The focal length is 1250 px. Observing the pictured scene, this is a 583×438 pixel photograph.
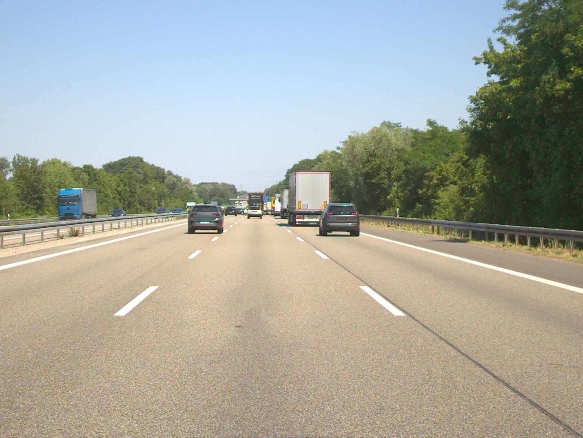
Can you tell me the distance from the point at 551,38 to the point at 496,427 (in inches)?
1680

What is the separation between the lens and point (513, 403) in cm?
960

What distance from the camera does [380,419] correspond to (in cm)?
888

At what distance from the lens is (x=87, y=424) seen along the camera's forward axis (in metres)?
8.50

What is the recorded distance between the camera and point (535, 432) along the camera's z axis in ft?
27.5

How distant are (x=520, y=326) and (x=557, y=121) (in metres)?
40.1

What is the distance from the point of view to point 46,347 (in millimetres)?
12993

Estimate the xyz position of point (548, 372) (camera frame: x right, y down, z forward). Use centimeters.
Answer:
(233, 138, 1136)

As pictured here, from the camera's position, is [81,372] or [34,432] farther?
[81,372]

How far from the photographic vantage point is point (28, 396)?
9.74 m

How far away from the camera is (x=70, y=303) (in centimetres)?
1866

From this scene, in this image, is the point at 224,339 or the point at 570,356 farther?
the point at 224,339

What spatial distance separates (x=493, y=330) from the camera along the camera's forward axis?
15.2 meters

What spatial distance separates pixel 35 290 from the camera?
21.1 meters

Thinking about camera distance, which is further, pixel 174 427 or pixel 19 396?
pixel 19 396

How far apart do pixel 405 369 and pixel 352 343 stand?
222cm

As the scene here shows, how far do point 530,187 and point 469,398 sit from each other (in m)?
50.7

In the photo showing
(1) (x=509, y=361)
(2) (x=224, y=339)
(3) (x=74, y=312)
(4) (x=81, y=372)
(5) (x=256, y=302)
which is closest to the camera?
(4) (x=81, y=372)

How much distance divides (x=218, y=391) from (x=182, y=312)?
7.23 meters

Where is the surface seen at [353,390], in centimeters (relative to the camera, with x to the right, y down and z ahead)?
(51, 139, 1027)

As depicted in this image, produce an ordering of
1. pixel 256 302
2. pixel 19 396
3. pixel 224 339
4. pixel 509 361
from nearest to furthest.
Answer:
1. pixel 19 396
2. pixel 509 361
3. pixel 224 339
4. pixel 256 302

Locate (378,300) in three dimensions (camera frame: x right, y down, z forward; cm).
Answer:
(136, 127, 1958)

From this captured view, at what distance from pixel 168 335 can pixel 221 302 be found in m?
4.85
